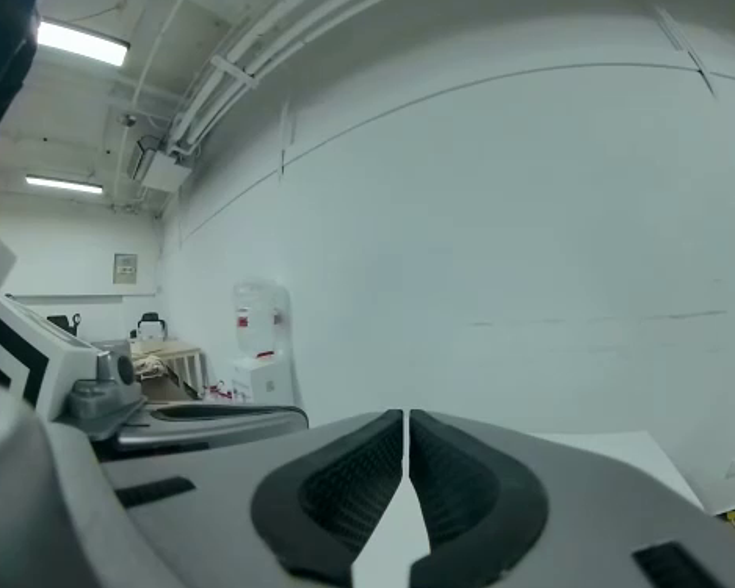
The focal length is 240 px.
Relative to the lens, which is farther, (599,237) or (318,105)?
(318,105)

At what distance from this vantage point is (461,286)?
2.846 ft

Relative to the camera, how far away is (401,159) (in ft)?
3.339

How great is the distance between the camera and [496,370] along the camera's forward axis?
2.574 ft

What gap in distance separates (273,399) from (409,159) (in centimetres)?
150.9

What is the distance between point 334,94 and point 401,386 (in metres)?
1.814

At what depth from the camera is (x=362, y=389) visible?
115.4 cm

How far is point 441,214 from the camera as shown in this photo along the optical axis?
2.994ft

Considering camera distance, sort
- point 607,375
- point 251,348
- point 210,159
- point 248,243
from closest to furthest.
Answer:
point 607,375, point 251,348, point 248,243, point 210,159

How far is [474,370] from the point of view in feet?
2.738

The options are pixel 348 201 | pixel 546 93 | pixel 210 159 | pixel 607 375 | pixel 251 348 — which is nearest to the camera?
pixel 607 375

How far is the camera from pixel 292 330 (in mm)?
1473

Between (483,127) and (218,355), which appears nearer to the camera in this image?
(483,127)

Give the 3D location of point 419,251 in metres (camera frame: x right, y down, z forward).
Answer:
(0.216, -0.180, 0.973)

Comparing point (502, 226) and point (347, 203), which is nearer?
point (502, 226)

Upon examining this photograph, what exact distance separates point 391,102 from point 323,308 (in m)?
1.173

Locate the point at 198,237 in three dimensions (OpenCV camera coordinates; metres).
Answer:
(-2.072, -0.669, 2.604)

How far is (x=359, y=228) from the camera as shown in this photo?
115.8cm

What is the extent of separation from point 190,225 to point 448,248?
135.47 inches

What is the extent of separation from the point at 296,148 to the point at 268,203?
1.445ft

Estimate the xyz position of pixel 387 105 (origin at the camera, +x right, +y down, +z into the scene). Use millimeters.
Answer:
(78, -1006, 1068)

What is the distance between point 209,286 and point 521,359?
9.033ft

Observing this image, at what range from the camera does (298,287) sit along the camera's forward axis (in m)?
1.431
